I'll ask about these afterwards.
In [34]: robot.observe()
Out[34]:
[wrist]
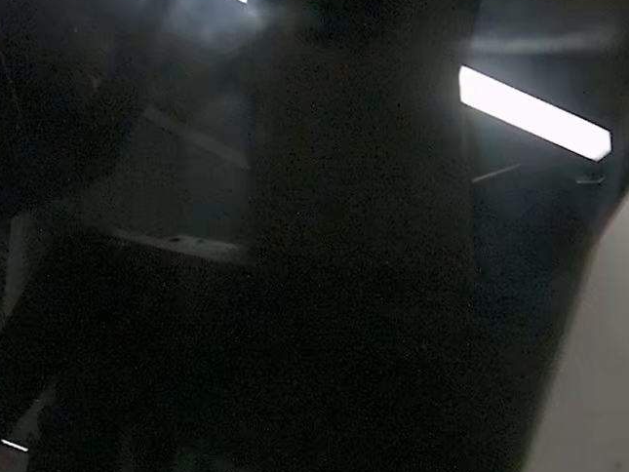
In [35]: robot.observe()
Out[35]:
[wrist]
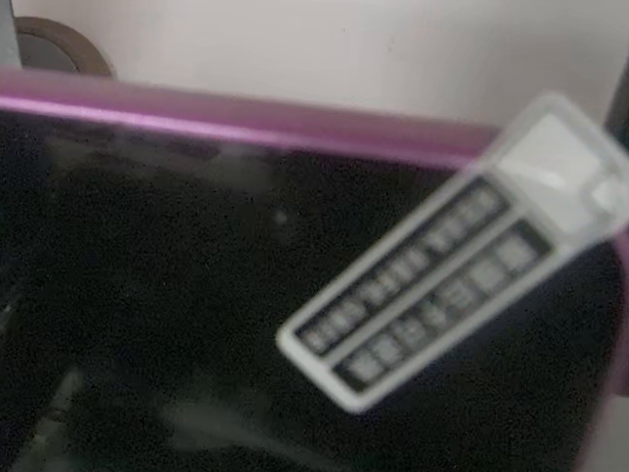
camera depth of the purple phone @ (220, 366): 6.4 centimetres.
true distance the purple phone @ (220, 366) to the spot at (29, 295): 2.0 centimetres.
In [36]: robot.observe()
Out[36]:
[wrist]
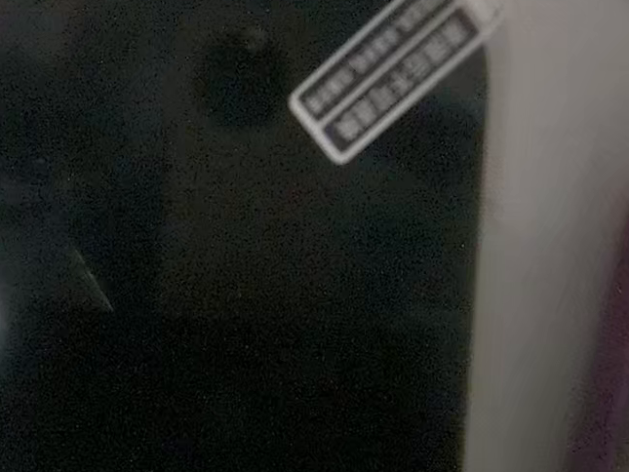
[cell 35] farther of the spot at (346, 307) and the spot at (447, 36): The spot at (447, 36).
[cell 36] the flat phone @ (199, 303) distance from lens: 8.5 centimetres.
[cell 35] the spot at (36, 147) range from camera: 5.5 centimetres.
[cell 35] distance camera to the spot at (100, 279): 6.0 centimetres.
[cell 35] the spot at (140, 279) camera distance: 6.0 centimetres.
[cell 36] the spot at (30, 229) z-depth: 7.9 centimetres.
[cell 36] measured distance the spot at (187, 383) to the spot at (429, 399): 3.1 centimetres.
